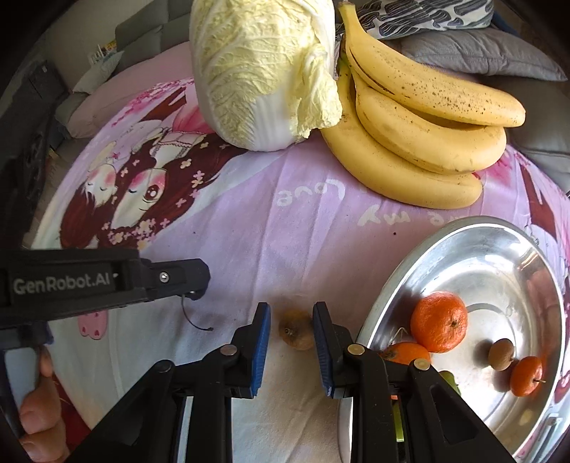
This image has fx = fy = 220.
What's the length of the vector from the metal bowl @ column 463, row 232 to the small brown fruit @ column 295, row 329 in cm?
=> 13.1
I want to know how far pixel column 189, row 218 is from the camera. I need it in cm.
=> 17.8
Calculate the distance from pixel column 377, row 164 to pixel column 398, row 348. I need it in cm.
=> 12.8
Checking: how far is the small brown fruit @ column 295, row 329 from my camera right now in cm?
=> 12.6
How far does pixel column 212, row 334 lie from the point of view of this shot in cm?
=> 14.1
Pick the nearer of the metal bowl @ column 463, row 232 and pixel column 146, row 337.
=> metal bowl @ column 463, row 232
Is it the case that pixel column 265, row 211 lies farther from the camera than pixel column 377, row 164?
=> yes
I'm wondering how far pixel column 459, row 287 is from pixel column 265, row 211. I need it in cm.
=> 16.6
